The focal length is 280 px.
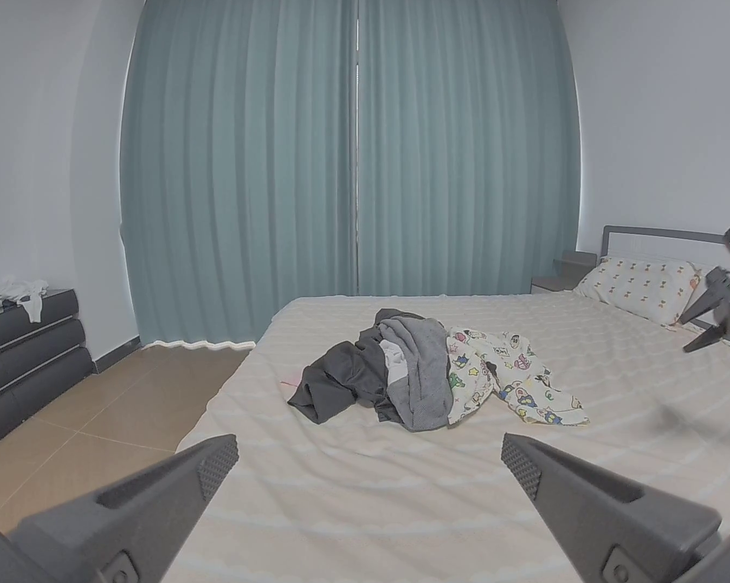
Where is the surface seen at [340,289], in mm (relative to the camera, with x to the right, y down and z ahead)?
(-153, -11, 1752)

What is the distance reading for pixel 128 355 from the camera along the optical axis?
1.62 m

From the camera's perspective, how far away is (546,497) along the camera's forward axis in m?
0.06

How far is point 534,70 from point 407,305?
1.97 meters

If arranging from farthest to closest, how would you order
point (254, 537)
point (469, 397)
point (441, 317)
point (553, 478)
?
point (441, 317) → point (469, 397) → point (254, 537) → point (553, 478)

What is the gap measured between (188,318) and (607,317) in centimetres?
245.2

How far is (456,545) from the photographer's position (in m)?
0.24

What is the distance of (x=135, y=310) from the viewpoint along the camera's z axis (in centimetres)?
171.6

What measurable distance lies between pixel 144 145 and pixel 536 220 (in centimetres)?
276.8

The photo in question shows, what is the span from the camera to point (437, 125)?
158.2cm

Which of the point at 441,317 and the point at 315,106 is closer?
the point at 441,317

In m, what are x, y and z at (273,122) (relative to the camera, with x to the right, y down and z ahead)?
(-0.555, -1.038, 1.521)

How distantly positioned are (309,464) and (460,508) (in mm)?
228

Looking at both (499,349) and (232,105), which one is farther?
(232,105)

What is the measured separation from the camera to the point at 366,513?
295 mm

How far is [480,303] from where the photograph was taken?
1313 millimetres

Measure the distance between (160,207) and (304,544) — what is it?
2.04 m

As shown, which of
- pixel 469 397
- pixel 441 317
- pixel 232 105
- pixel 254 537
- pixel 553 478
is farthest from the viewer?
pixel 232 105

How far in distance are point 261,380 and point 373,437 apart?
1.065 feet

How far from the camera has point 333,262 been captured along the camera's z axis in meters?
1.71

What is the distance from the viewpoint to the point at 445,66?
149.8 centimetres

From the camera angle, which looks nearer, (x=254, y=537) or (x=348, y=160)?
(x=254, y=537)

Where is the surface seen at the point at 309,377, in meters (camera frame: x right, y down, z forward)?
(-0.112, 0.170, 0.540)
